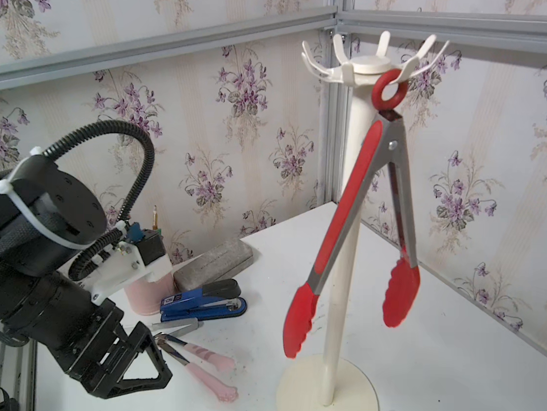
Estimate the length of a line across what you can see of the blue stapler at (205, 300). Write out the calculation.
True size ≈ 14.2 cm
Edges: (160, 305), (240, 297)
Size in pixels = √((240 - 160)² + (305 - 297)²) = 80 px
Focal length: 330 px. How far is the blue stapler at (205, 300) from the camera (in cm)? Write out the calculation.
Distance = focal length × true size / size in pixels = 330 × 14.2 / 80 = 58.6 cm
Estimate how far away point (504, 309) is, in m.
0.58
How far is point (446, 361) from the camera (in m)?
0.50
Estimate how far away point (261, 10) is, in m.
0.61
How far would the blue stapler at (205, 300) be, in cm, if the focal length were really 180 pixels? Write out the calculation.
Distance = focal length × true size / size in pixels = 180 × 14.2 / 80 = 31.9 cm
